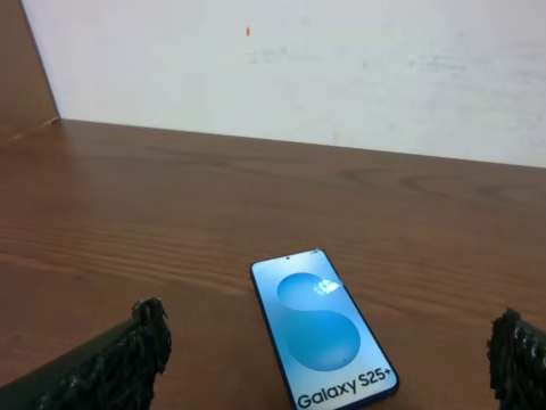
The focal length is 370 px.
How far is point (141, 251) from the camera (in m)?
0.363
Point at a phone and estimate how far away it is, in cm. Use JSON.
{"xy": [338, 370], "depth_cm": 25.8}
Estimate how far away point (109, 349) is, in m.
0.074
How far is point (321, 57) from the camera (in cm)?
54.3
